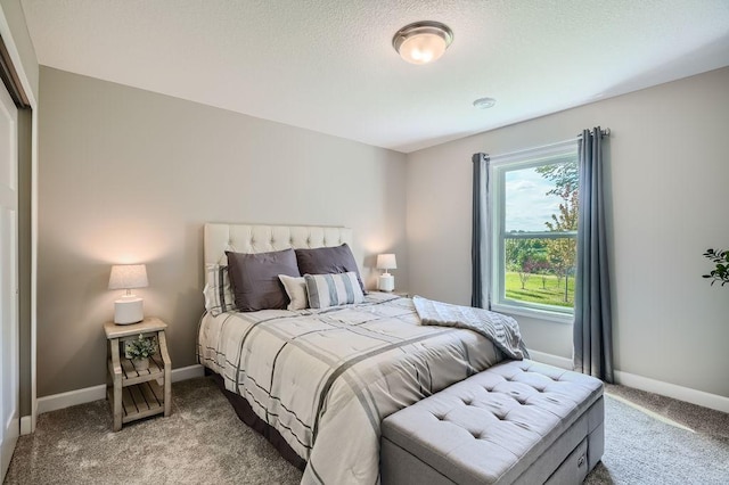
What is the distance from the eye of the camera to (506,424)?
1428 mm

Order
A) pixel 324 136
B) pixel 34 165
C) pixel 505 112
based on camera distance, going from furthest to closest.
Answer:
1. pixel 324 136
2. pixel 505 112
3. pixel 34 165

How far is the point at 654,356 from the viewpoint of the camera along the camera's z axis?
8.92 ft

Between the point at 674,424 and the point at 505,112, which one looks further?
the point at 505,112

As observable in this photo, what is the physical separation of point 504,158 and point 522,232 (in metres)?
0.82

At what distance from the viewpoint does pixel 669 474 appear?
1768mm

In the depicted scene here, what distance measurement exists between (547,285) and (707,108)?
1.83 meters

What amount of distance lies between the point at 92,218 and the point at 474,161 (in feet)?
11.7

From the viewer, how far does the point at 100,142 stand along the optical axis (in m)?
2.58

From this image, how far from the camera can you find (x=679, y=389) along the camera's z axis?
8.49 ft

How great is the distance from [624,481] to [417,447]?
1244 millimetres

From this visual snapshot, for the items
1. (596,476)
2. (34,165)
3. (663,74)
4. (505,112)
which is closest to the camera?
(596,476)

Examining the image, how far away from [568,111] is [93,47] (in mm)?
3728

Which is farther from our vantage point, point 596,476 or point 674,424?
point 674,424

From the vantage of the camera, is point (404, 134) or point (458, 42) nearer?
point (458, 42)

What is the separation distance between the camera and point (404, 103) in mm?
3033

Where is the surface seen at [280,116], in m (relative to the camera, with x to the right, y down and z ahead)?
(-0.81, -1.22, 3.35)

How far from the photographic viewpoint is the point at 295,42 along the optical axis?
2119 mm

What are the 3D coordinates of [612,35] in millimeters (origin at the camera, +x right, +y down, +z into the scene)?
(1459, -1218, 2033)

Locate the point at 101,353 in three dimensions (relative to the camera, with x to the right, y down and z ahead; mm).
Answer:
(-1964, 831, 2582)

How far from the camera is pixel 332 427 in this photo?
1423mm

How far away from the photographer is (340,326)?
2.26m

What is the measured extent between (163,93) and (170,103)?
78 millimetres
